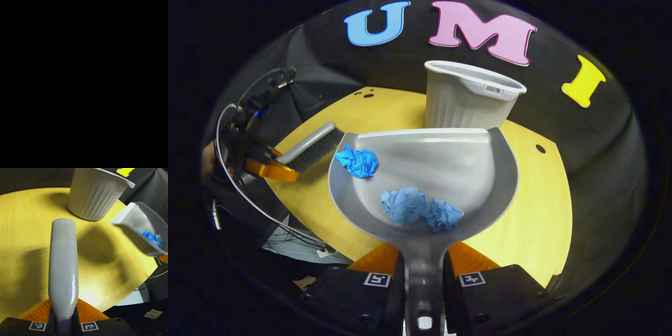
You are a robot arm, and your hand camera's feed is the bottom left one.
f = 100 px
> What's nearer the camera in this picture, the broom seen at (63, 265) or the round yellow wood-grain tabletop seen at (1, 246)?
broom
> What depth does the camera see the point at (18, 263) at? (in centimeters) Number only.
22
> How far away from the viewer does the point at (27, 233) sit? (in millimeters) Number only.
273
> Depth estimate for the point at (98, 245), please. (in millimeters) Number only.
343
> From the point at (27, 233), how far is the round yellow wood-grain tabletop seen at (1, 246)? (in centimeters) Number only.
10
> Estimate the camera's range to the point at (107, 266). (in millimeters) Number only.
314
